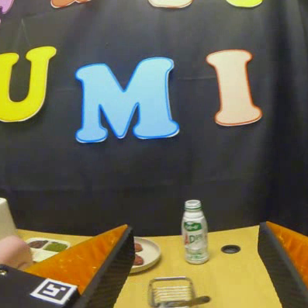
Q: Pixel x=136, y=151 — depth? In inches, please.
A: Close to 32.5 inches.
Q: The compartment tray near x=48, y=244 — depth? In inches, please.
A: Close to 27.0 inches.
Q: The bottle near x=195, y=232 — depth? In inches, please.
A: Close to 21.9 inches.
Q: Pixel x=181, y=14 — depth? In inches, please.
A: Close to 31.4 inches.
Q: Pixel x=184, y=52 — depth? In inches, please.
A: Close to 31.7 inches.
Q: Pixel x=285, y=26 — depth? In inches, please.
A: Close to 29.0 inches.
